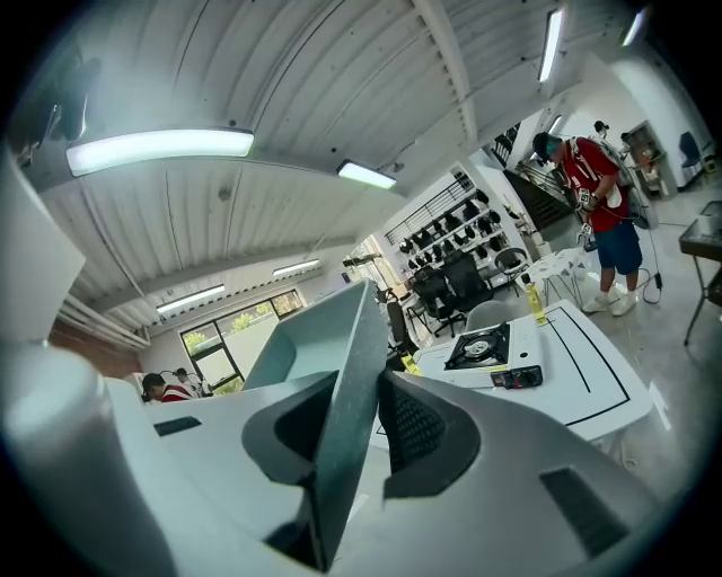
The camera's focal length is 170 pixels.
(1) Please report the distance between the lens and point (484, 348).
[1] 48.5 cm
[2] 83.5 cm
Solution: 1
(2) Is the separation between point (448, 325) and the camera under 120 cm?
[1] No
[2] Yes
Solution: 1
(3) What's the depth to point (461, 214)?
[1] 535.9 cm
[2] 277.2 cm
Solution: 2
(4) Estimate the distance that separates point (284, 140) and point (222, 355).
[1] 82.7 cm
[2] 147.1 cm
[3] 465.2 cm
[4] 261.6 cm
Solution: 3
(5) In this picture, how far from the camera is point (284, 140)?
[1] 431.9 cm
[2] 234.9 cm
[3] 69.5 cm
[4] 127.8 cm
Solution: 4
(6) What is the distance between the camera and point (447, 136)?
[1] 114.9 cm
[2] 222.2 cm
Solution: 2
